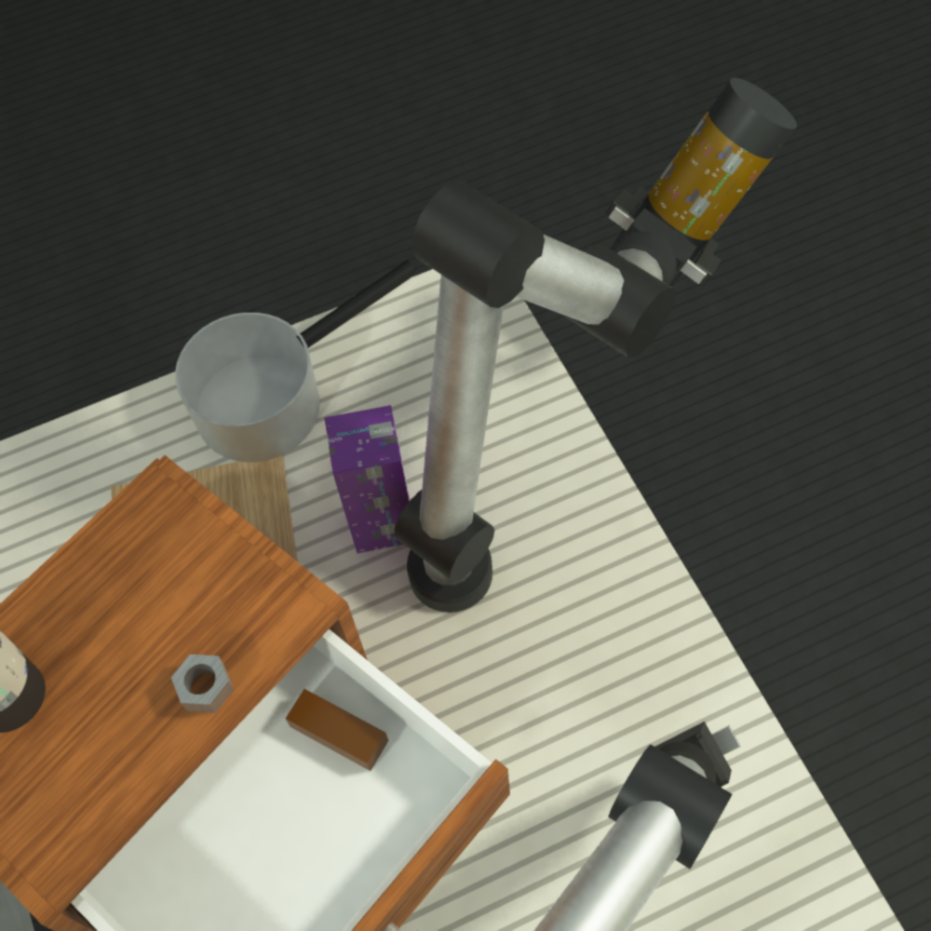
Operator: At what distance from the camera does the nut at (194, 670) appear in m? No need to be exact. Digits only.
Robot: 1.0
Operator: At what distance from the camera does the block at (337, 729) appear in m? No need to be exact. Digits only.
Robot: 1.0
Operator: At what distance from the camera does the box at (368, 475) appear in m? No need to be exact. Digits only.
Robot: 1.4
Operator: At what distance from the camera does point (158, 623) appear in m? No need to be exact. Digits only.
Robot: 1.0
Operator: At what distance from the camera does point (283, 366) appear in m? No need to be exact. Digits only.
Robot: 1.7
